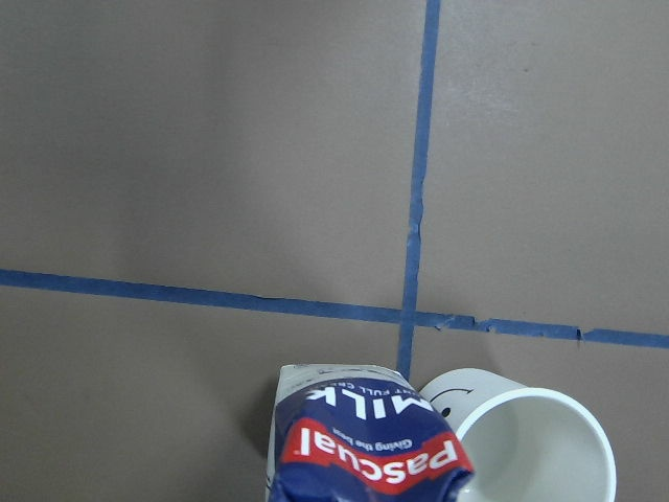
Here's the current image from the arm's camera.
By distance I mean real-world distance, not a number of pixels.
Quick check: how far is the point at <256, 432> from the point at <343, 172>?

18.0 cm

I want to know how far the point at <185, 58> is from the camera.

32.0 cm

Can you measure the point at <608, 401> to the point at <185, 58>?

37.7 cm

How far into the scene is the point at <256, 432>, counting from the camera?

31.2 cm

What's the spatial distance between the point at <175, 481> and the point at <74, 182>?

19.7 cm

